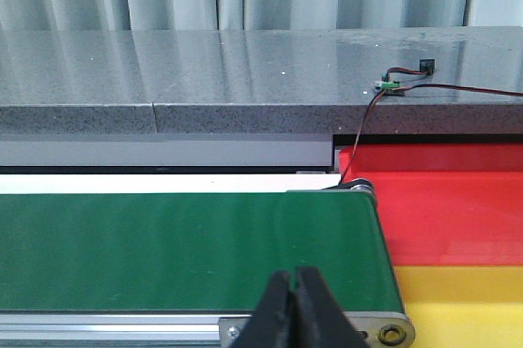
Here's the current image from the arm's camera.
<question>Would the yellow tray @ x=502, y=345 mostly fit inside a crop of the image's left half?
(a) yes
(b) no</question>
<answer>b</answer>
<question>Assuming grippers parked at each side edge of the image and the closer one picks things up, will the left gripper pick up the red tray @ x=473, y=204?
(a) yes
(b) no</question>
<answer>b</answer>
